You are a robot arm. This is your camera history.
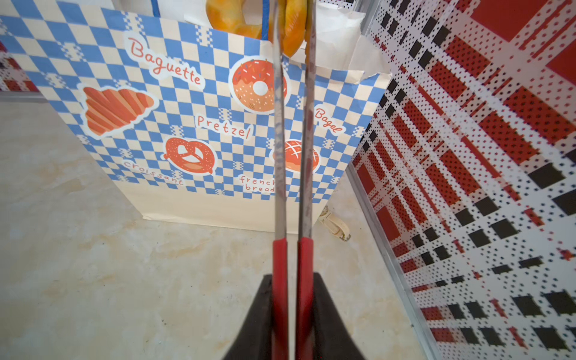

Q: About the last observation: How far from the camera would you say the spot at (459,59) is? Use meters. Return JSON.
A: {"value_m": 0.291}
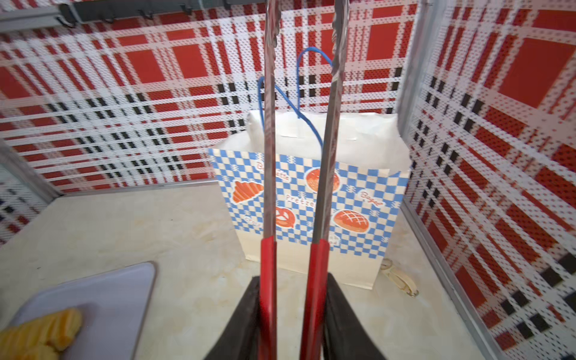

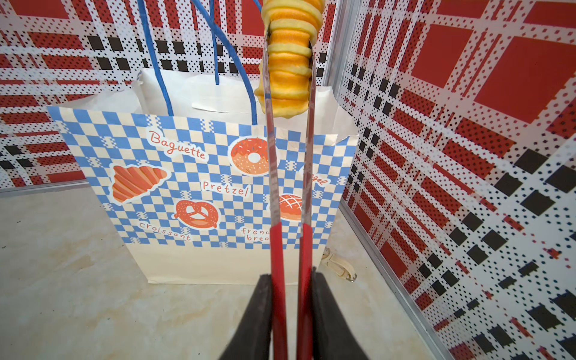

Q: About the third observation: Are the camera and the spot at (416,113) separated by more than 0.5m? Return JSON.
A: {"value": false}
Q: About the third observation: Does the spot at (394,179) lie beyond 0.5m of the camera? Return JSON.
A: {"value": false}
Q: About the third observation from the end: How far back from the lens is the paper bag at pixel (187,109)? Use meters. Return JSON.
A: {"value_m": 0.171}
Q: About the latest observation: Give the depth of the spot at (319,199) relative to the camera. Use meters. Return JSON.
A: {"value_m": 0.236}
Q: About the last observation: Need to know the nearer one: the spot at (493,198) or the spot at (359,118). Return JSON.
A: {"value": "spot at (493,198)"}
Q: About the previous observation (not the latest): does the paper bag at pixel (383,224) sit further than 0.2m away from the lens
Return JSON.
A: {"value": true}
